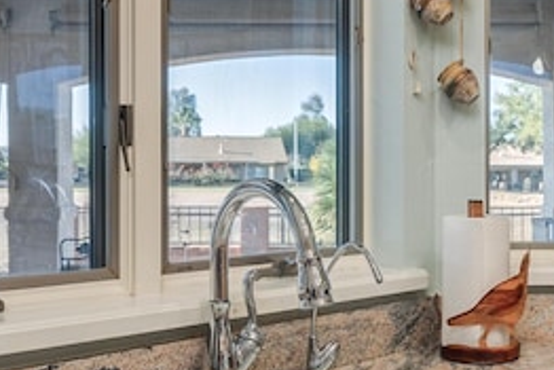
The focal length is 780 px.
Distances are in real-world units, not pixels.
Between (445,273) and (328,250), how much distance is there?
30 centimetres

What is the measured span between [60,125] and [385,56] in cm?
73

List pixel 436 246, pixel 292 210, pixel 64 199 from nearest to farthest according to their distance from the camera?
pixel 292 210 → pixel 64 199 → pixel 436 246

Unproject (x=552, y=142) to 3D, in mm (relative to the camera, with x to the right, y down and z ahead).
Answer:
(671, -105, 1828)

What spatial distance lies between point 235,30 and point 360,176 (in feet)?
1.42

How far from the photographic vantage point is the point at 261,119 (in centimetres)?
168

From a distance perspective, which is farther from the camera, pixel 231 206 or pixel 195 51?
pixel 195 51

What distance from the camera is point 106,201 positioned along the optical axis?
1.46m

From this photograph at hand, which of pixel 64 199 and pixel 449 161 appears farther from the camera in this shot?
pixel 449 161

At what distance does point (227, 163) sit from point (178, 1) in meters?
0.33

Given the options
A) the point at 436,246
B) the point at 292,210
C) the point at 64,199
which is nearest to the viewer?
the point at 292,210

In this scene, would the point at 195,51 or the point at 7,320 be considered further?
the point at 195,51

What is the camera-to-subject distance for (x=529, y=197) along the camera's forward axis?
184 centimetres

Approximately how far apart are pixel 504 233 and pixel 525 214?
374 millimetres

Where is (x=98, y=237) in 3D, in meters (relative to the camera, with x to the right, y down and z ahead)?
(-0.31, 0.10, 1.47)

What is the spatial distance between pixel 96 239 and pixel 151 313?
0.25 meters

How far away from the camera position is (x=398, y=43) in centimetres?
174

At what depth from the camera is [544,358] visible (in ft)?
5.00

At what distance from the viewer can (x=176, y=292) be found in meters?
1.48

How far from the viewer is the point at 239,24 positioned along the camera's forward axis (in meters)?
1.66

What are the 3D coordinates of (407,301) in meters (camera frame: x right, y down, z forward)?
(0.28, 0.25, 1.66)

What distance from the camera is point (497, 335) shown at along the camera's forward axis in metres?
1.49

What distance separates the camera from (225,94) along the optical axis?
1632mm
